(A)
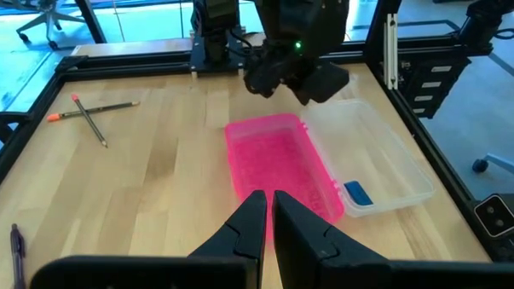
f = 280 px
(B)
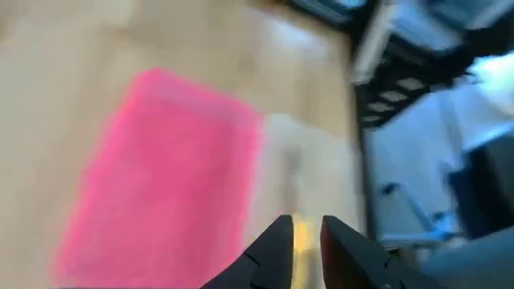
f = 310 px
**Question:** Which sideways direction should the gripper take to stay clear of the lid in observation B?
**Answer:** right

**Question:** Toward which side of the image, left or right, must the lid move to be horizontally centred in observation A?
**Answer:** left

